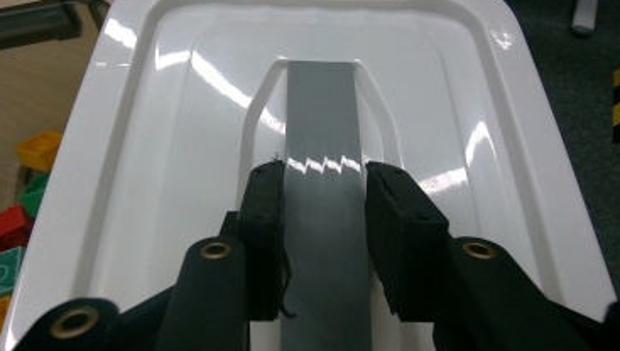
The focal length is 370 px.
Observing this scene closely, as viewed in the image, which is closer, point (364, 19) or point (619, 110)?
point (364, 19)

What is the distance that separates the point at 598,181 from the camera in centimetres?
104.8

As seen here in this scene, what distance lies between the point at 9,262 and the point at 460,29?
31.7 cm

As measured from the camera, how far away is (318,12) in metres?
0.150

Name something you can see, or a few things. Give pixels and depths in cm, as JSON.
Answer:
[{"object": "lid", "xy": [462, 102], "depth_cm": 12.7}, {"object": "blocks", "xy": [9, 225], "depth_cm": 25.5}, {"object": "grey strip", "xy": [321, 134], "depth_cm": 10.6}]

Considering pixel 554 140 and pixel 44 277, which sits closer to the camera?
pixel 44 277

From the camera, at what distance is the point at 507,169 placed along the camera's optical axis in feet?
0.365

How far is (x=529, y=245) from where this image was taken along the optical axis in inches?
4.01

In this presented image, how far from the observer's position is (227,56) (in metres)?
0.132

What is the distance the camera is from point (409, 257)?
0.071 m

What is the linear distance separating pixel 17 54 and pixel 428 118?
0.990 ft

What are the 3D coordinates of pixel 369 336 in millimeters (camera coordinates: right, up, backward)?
(13, -36, -83)

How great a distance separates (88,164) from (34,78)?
25.5cm

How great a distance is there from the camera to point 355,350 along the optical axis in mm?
82

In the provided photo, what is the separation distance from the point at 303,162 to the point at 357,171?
15 millimetres

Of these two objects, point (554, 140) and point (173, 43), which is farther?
point (173, 43)

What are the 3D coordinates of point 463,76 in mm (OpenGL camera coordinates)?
(55, 36, -134)

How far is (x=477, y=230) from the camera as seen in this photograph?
0.105 meters
